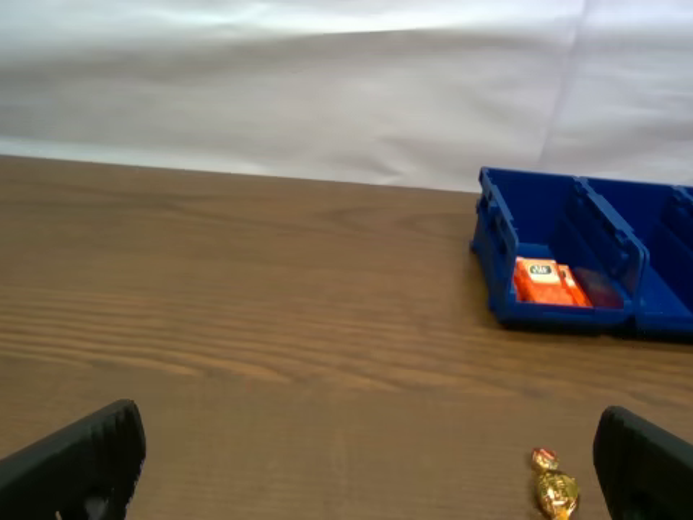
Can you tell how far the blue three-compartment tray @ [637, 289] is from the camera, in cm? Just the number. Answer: 34.4
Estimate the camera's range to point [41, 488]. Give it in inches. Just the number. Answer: 2.9
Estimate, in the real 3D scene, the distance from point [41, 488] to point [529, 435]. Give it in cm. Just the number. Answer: 28.6
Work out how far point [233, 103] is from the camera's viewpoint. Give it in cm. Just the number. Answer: 58.2
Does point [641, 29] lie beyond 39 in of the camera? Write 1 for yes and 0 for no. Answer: 0
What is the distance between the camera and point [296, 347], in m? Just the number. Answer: 0.353
